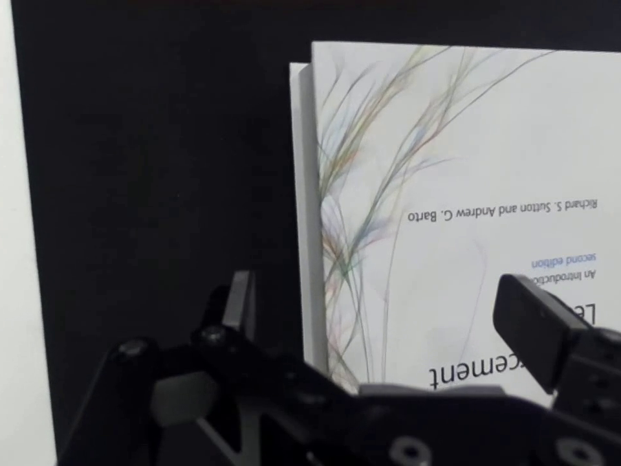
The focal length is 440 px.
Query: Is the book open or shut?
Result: Shut
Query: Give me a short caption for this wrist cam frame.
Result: Gripper over a textbook on a black surface
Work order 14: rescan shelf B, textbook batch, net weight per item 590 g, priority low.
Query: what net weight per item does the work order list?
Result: 590 g
Query: How far apart, point to point, are the point at <149, 96> and the point at <5, 300>, in centimeters?
Result: 10.9 cm
Query: Please report the distance between the lens and the white book located at <461, 162>. I need it in centimeters.
Result: 20.6 cm
Query: Now find how far the point at <207, 68> is from the white book located at <461, 162>. I need it in centimeters.
Result: 12.4 cm
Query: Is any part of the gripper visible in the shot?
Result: Yes, its dark fingers show along the bottom.
